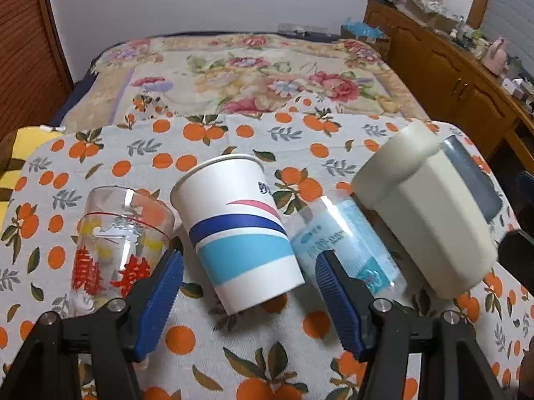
The white paper cup near (223, 204) measures 0.053 metres across.
The distance separating the light blue label near (345, 232) and the white paper cup near (223, 204) is roughly 0.073 metres.
